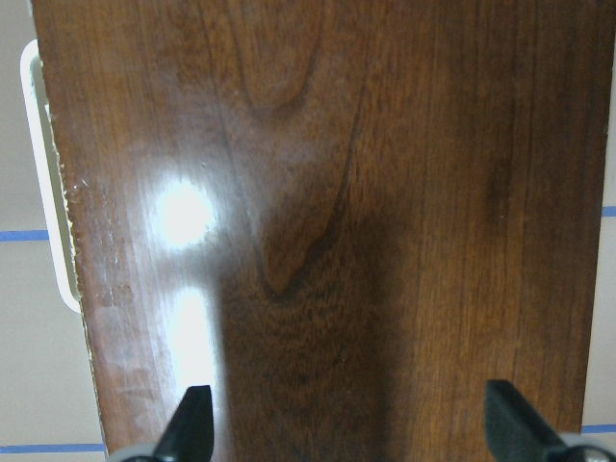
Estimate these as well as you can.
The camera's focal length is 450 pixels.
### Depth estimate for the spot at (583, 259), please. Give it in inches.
8.0

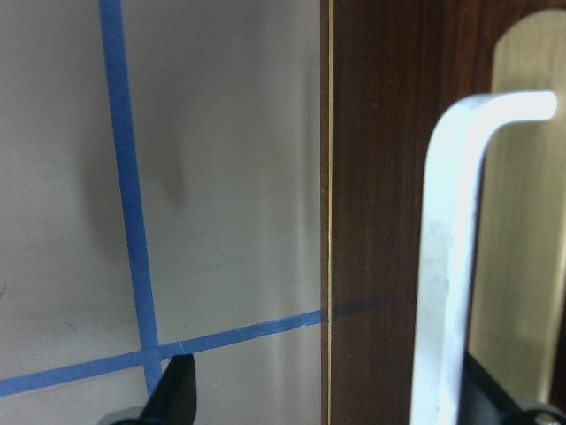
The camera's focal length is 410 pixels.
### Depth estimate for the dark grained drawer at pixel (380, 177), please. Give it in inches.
7.6

